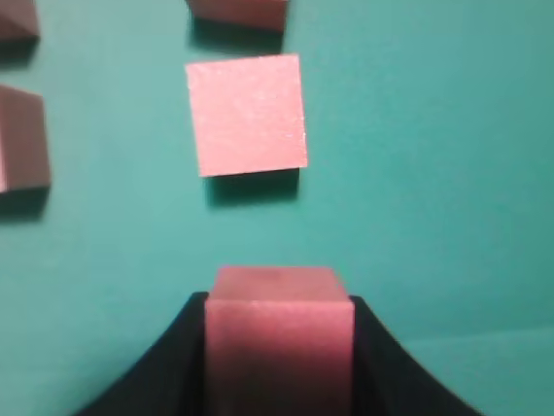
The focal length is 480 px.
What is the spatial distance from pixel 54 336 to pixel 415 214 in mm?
129

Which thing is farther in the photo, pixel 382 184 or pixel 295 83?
pixel 382 184

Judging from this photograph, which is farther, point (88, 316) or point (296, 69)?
point (88, 316)

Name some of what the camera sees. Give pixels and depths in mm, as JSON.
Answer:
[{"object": "pink cube", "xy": [278, 347], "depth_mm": 100}, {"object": "green desk", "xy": [451, 166], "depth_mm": 159}]

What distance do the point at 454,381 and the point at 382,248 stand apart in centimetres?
5.4

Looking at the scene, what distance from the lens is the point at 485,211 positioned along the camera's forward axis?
0.531 ft

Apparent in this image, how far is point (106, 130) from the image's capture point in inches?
6.08

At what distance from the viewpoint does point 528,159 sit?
0.524ft

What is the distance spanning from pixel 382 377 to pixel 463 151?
100 millimetres

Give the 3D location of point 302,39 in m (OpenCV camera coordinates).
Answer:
(0.008, -0.054, 0.152)

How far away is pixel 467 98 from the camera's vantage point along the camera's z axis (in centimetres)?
15.6

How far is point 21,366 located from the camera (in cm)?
16.6

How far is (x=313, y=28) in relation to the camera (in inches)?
5.95

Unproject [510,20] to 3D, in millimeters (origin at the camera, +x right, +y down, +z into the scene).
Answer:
(76, -61, 153)

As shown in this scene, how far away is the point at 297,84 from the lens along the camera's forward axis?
125 mm

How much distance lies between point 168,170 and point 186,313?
0.07 metres

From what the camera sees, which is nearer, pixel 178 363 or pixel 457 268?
pixel 178 363

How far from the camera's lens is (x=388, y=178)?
0.522 feet
